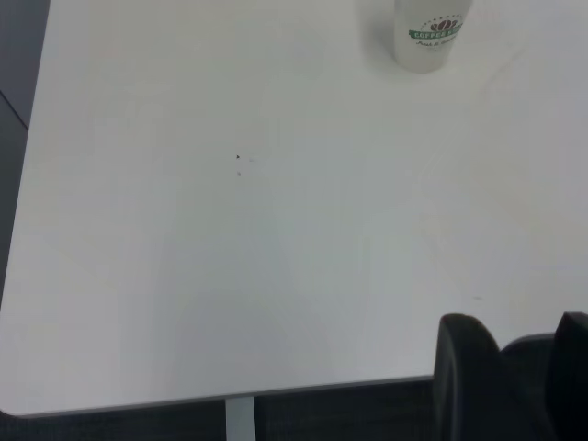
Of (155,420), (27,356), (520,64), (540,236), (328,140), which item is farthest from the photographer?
(155,420)

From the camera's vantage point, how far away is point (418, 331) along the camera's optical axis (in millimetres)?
484

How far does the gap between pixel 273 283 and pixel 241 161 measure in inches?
5.35

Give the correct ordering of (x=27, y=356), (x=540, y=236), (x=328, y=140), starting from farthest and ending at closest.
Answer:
(x=328, y=140)
(x=540, y=236)
(x=27, y=356)

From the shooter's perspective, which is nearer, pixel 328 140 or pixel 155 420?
pixel 328 140

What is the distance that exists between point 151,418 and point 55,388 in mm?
834

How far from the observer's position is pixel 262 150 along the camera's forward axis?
570 mm

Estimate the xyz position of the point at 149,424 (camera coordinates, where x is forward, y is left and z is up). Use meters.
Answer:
(1.237, 0.329, -0.432)

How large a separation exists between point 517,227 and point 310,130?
0.223m

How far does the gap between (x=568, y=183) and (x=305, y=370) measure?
0.311 meters

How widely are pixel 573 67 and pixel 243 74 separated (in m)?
0.355

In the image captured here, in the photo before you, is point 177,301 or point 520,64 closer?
point 177,301

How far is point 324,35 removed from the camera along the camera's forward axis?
63.8 cm

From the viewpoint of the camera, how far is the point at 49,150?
1.884ft

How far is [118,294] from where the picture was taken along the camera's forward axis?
1.655 ft

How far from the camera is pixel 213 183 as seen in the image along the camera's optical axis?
554 mm

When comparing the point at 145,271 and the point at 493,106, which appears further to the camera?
the point at 493,106

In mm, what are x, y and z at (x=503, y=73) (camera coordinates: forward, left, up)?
(608, -217, 165)

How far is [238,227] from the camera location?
20.94 inches

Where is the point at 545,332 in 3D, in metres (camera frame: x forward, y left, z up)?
(0.483, -0.208, -0.089)

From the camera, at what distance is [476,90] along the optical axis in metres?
0.599

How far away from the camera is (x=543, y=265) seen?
1.671 ft

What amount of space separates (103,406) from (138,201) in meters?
0.191
